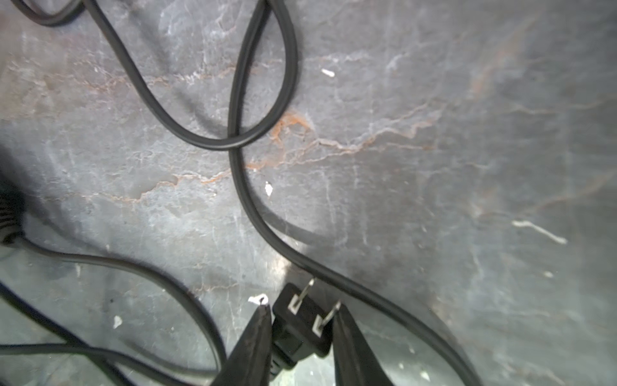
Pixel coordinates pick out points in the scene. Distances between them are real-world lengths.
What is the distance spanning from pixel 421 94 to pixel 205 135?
97 millimetres

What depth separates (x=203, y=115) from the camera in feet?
0.35

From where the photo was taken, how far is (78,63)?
0.13 m

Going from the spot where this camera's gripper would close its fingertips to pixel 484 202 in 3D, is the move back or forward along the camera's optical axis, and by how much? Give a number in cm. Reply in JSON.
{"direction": "back", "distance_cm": 1.8}

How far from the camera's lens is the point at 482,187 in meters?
0.08

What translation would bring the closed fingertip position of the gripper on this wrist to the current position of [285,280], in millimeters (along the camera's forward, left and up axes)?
(10, 9, 10)

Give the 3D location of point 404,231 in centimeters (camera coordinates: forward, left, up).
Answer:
(8.6, -4.1, -1.5)

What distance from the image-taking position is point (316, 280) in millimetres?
100

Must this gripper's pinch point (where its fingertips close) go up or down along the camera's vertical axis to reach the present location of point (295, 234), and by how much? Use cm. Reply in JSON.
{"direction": "up", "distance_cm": 3.2}

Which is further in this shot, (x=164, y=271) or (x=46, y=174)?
(x=46, y=174)

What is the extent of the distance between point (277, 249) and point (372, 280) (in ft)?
0.14

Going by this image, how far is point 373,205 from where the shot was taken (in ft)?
0.29

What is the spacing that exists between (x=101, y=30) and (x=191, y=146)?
0.236ft

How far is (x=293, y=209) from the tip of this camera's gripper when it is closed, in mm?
44

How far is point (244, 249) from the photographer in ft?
0.36

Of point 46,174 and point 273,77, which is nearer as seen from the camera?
point 273,77

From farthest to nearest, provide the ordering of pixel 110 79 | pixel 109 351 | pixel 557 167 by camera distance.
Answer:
1. pixel 109 351
2. pixel 110 79
3. pixel 557 167

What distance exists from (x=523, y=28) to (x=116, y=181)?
0.20 metres

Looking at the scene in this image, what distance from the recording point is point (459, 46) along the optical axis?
73 mm

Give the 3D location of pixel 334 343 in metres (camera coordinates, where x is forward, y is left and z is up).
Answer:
(0.090, -0.014, -0.059)

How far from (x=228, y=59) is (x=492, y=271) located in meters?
0.14

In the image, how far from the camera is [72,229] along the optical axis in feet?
0.49

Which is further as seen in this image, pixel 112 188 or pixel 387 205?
pixel 112 188

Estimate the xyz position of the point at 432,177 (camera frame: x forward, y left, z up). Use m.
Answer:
(0.081, -0.049, 0.005)

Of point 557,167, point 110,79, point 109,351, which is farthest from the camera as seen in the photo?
point 109,351

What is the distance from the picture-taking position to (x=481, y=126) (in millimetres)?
74

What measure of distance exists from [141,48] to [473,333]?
196 mm
